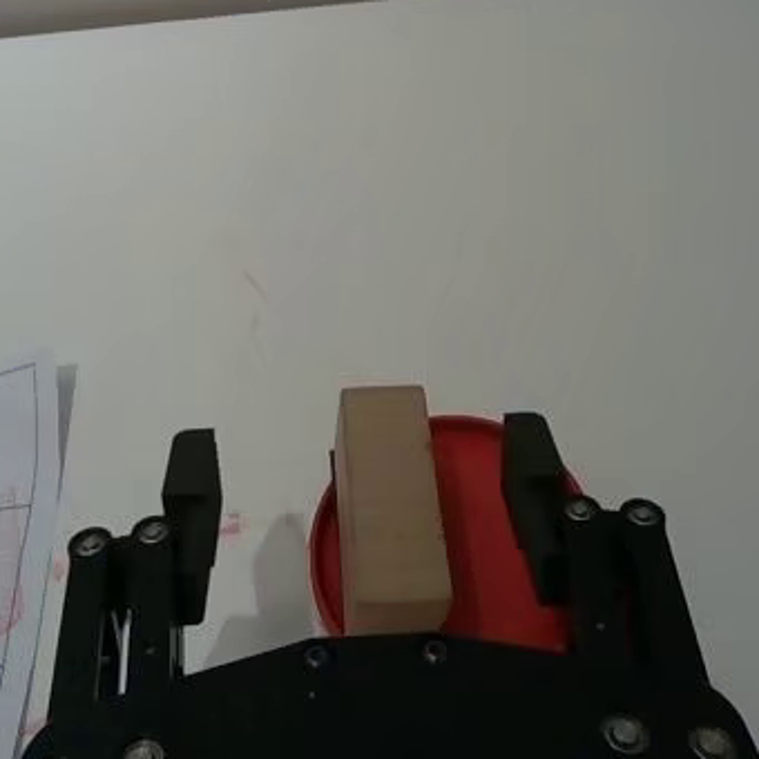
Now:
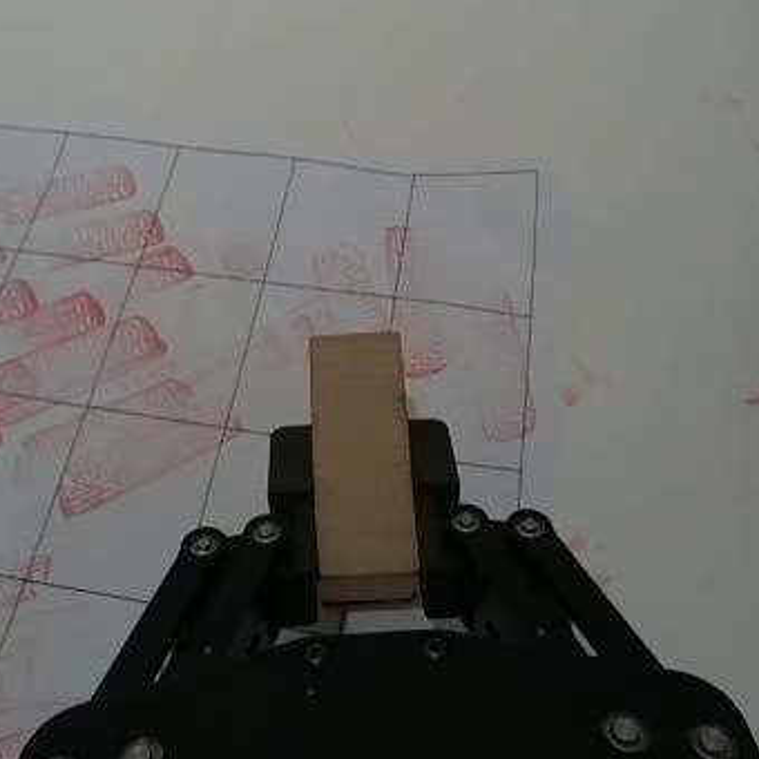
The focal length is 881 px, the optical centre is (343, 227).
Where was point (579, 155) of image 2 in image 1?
[88, 334]
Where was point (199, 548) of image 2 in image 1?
on the gripper
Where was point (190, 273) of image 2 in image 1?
out of view
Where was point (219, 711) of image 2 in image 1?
on the gripper
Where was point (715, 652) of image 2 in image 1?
out of view
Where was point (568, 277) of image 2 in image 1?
[67, 458]
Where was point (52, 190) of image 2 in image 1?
out of view
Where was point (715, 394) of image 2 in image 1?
hidden
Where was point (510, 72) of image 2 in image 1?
[33, 269]
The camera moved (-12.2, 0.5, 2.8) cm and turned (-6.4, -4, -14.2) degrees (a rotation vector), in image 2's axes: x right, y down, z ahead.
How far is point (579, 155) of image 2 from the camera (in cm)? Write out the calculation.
In image 1: (88, 334)
Lens distortion: small
Without the rotation = (88, 334) rotated by (6.4, 4, 14.2) degrees = (148, 178)
Parallax in x = 148 - 579 = -431 px
Pixels from centre = 148 - 343 = -195 px
Depth = (focal length * move right - pixels from centre * move ahead) / parallax = (881 * (-12.2) - (-195) * 2.8) / (-431) = (-10748.2 - (-546)) / (-431) = -10202.2 / (-431) = 23.7 cm
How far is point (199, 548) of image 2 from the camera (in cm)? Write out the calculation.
In image 1: it moves with the camera, so can't triangulate
Depth ≈ 14.5 cm
